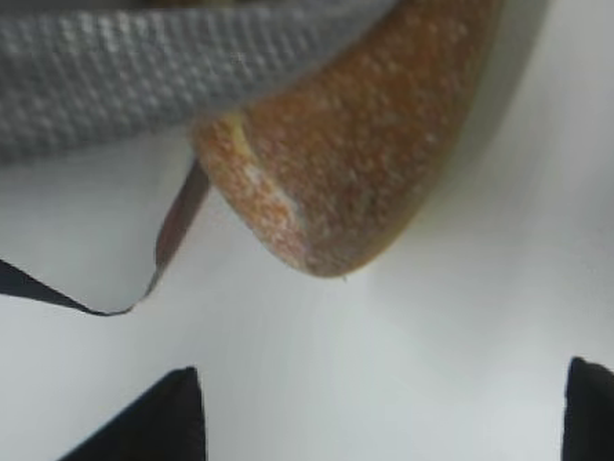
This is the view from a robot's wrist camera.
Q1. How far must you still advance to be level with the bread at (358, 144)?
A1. 1.8 cm.

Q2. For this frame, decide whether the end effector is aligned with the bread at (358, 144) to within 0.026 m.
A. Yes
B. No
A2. B

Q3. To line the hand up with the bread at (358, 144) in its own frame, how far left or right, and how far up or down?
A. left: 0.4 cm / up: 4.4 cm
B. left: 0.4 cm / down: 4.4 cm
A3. A

